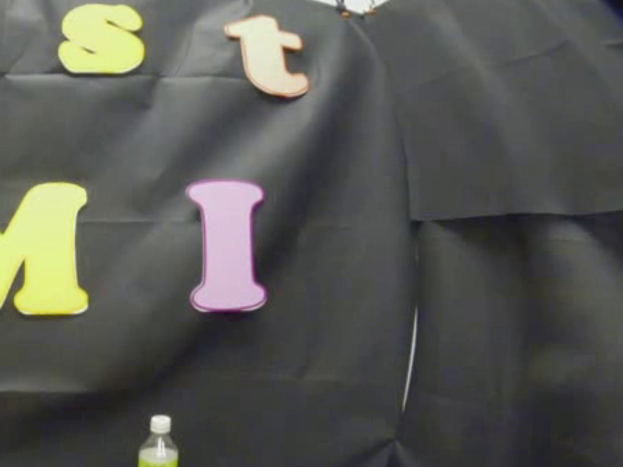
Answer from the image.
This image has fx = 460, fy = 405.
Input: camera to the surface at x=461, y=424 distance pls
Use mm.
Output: roughly 858 millimeters
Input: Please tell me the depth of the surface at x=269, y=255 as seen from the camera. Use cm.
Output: roughly 95.8 centimeters
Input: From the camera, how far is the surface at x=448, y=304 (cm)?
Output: roughly 97.7 centimeters
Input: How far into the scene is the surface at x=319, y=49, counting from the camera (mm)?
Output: roughly 1159 millimeters
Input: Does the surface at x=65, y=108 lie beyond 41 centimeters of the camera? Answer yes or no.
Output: yes
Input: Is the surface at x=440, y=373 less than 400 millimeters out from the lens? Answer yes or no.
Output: no
